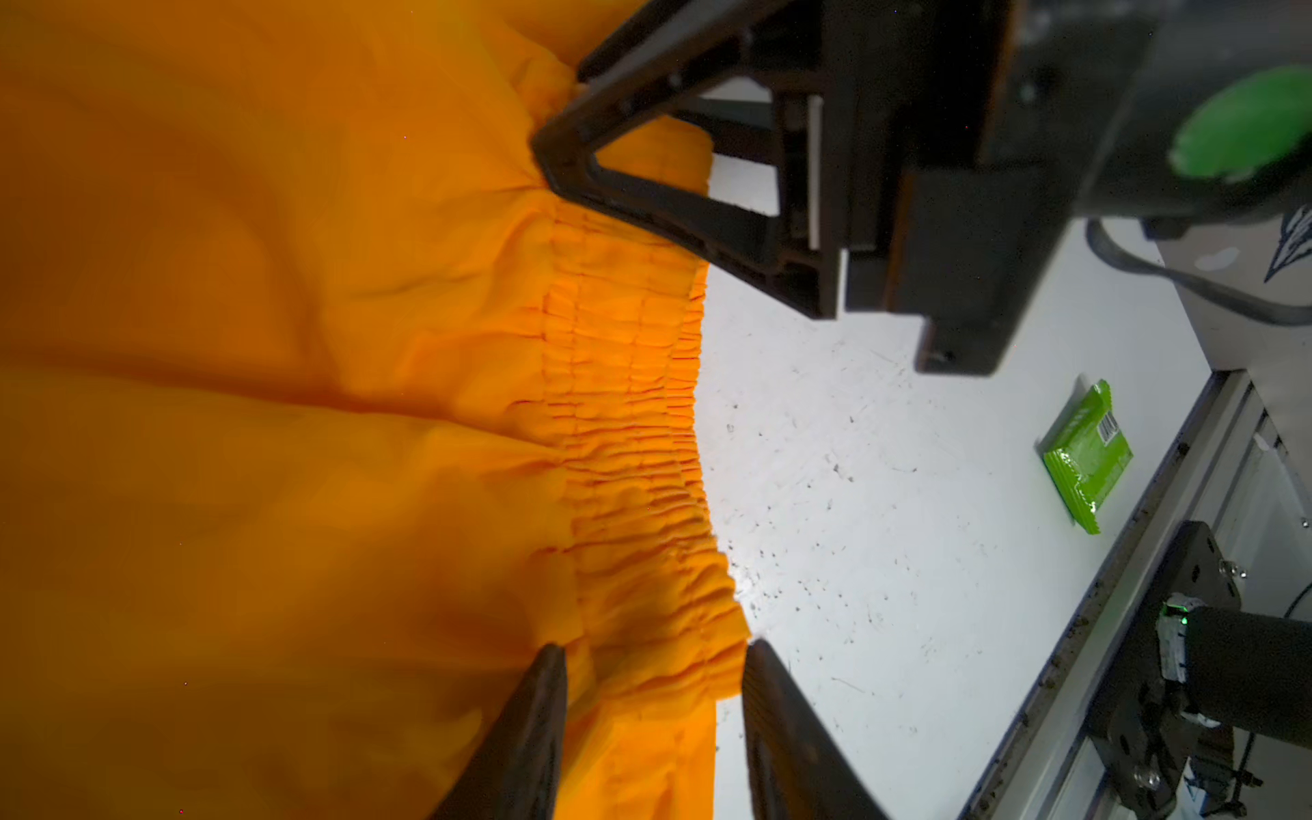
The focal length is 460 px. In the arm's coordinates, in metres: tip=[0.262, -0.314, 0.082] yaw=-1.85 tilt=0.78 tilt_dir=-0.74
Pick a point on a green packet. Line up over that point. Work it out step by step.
Green packet: at (1088, 456)
Spot straight below the gripper: (601, 630)
Gap right in the picture ≈ 0.320 m
Gap up in the picture ≈ 0.057 m
Picture right, in the arm's axes = (cos(yaw), sin(yaw)) = (cos(-1.85), sin(-1.85)) = (-0.276, -0.961)
Picture up, in the arm's axes = (-sin(yaw), cos(yaw)) = (0.961, -0.276)
Move = gap right × picture right + gap up × picture up = 0.320 × (-0.276, -0.961) + 0.057 × (0.961, -0.276) = (-0.034, -0.323) m
New position = tip + move = (0.262, -0.314) + (-0.034, -0.323) = (0.228, -0.637) m
Length of the move = √((-0.034)² + (-0.323)²) = 0.325 m
Already lined up (within 0.02 m)? 0.325 ≥ 0.02, so no
